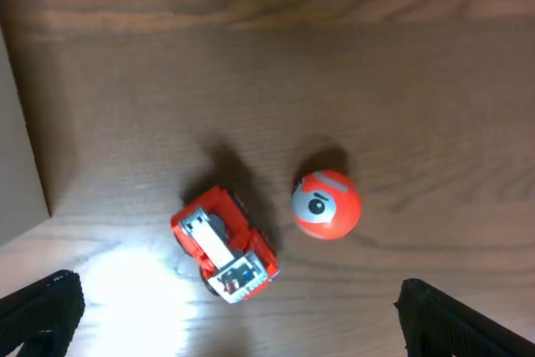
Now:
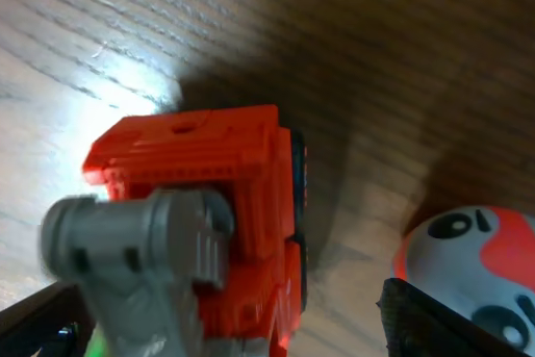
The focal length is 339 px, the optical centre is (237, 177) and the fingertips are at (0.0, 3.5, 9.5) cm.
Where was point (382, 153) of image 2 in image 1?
[264, 181]
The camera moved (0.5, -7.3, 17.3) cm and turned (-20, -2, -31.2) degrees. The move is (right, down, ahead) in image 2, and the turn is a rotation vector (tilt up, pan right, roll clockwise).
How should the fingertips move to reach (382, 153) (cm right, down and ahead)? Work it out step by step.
Same point in image 1: (264, 181)
Lens distortion: small
Without the rotation = (264, 181) rotated by (20, 2, 31.2) degrees = (304, 82)
Shift in x = 304 − 382 = -78 px
Pixels from centre = 304 − 237 = 67 px
Depth = (focal length × move right − pixels from centre × move ahead) ÷ shift = (339 × 0.5 − 67 × 17.3) ÷ (-78) = (169.5 − 1159.1) ÷ (-78) = -989.6 ÷ (-78) = 12.7 cm
Right of the camera = (x − centre x) × depth ÷ focal length = (382 − 237) × 12.7 ÷ 339 = 5.4 cm
Down from the camera = (y − centre y) × depth ÷ focal length = (153 − 177) × 12.7 ÷ 339 = -0.9 cm
From the fingertips = (right, down, depth) − fingertips = (5.4, -0.9, 12.7) − (0.0, 3.5, 9.5) = (5.4, -4.4, 3.2) cm
Is that point where the fingertips would close? no
